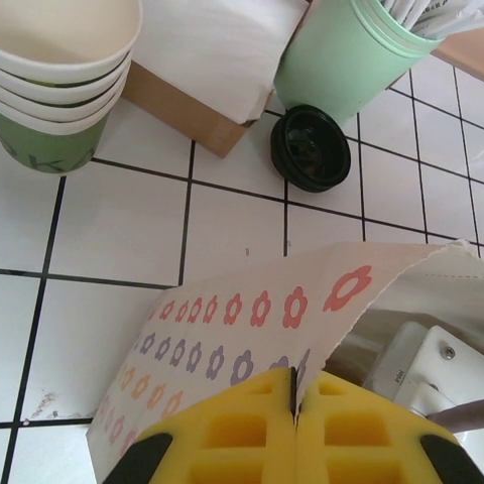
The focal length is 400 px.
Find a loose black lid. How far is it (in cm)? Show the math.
Location: (310, 148)
Endpoints: (276, 122), (344, 178)
Apparent span = sqrt((344 - 276)**2 + (178 - 122)**2) = 88 px
Actual span ~ 8.9 cm
Depth = focal length * actual span / apparent span = 400 * 8.9 / 88 = 40.5 cm
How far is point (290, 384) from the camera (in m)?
0.082
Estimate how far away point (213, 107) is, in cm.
33.0
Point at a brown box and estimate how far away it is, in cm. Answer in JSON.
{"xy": [213, 51], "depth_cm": 36.0}
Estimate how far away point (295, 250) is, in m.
0.401
